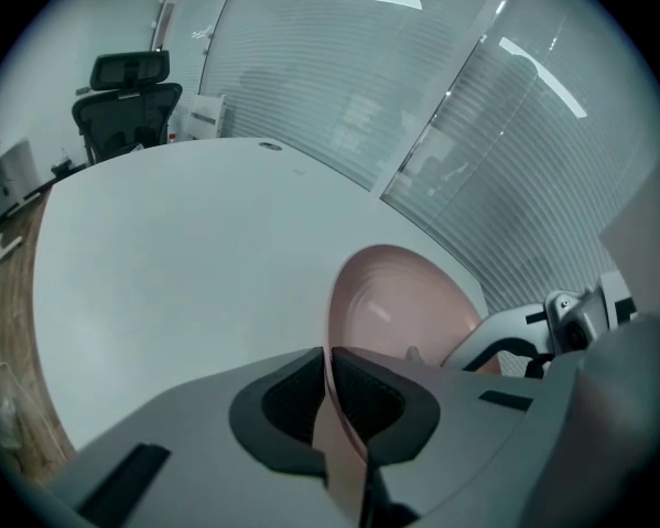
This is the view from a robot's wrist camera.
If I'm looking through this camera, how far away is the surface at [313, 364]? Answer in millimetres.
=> 87mm
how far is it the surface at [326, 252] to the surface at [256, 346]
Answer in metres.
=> 0.129m
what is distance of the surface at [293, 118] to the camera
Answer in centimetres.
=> 42.6cm
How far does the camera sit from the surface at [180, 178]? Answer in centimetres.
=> 17.6cm
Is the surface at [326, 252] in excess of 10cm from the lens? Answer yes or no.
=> Yes
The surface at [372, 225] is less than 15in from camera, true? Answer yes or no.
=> Yes
